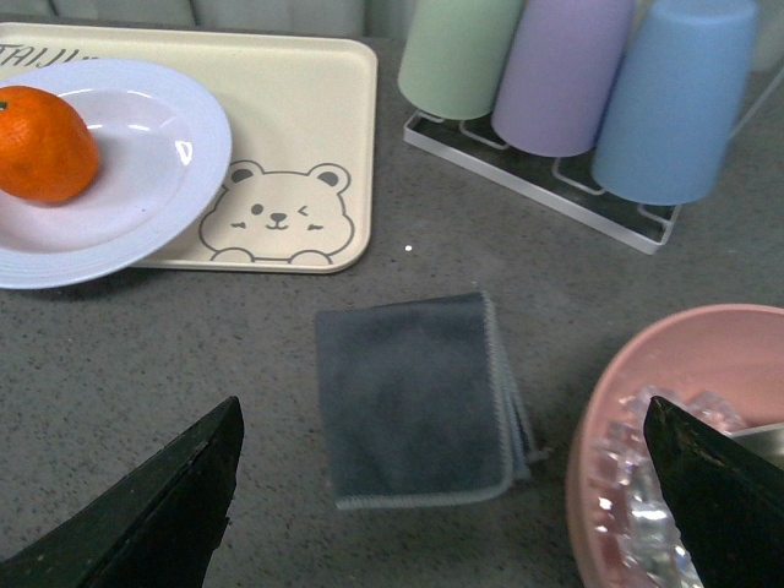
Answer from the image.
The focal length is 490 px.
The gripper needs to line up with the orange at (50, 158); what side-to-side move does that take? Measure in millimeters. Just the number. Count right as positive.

-238

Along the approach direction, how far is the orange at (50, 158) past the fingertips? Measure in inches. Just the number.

9.9

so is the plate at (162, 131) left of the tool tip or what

Yes

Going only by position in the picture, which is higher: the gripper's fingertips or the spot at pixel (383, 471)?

The gripper's fingertips

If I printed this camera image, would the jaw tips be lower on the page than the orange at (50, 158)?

Yes

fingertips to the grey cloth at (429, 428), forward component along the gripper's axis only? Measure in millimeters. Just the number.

136

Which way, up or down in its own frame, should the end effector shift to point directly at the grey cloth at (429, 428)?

down

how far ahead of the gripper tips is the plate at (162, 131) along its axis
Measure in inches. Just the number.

13.8

